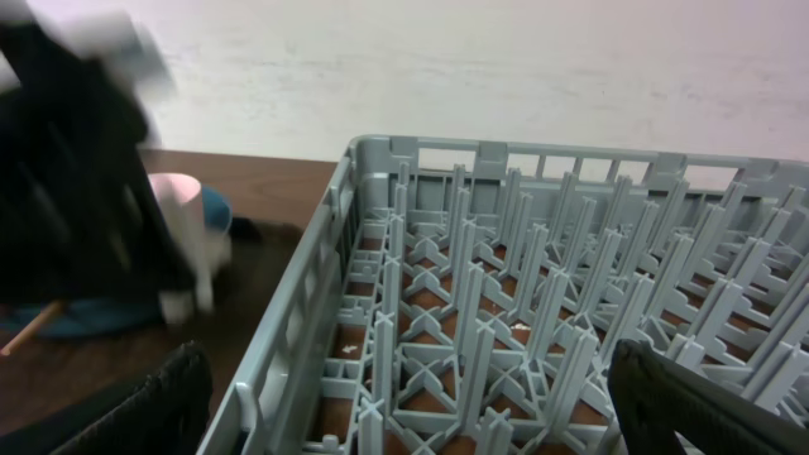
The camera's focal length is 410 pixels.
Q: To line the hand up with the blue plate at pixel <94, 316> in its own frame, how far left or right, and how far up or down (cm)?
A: left 21.6, down 10.5
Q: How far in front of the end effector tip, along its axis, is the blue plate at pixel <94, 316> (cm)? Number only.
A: 15.9
